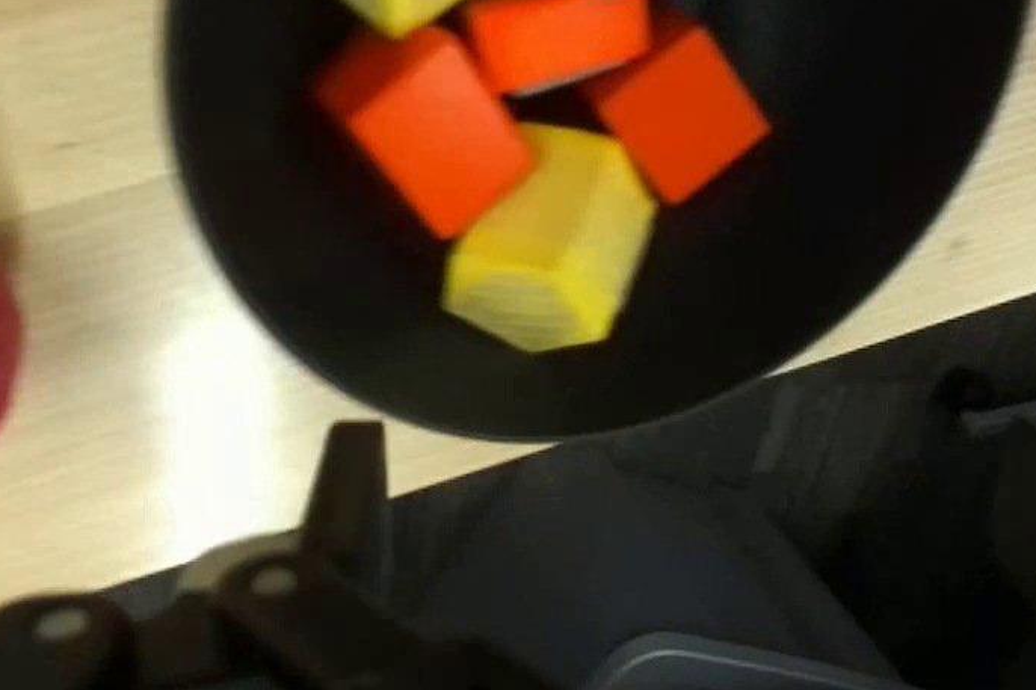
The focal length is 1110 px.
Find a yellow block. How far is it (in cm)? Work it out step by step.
Pixel: (545, 260)
Edges: (506, 341), (608, 137)
Size in the image = √((608 − 506)² + (341 − 137)²) = 228 px
True size ≈ 5.4 cm
Depth = focal length × true size / size in the image = 1110 × 5.4 / 228 = 26.3 cm
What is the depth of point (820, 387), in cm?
163.3
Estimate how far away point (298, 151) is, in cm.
24.7
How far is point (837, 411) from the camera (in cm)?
167.2
